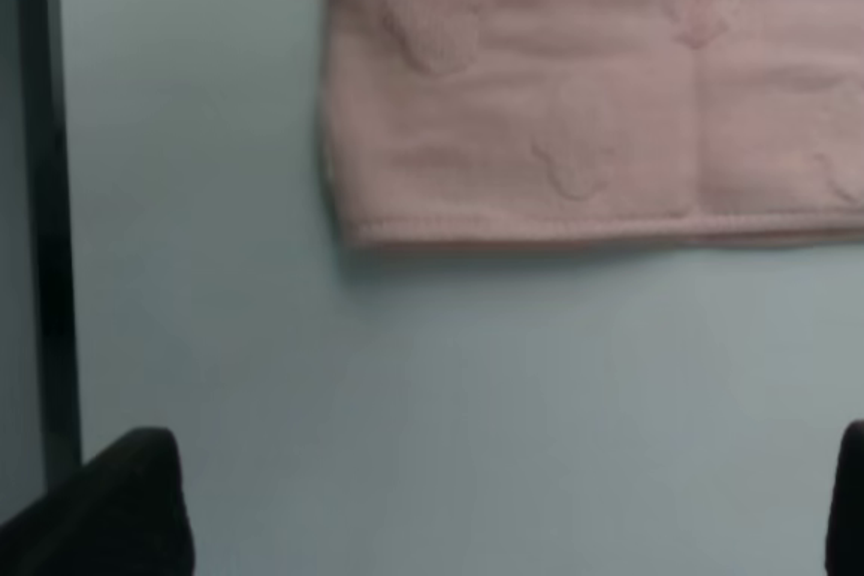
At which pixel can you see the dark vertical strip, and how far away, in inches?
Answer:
<38, 157>, 11in
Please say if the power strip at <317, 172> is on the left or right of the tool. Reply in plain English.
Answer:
I can't see the power strip here.
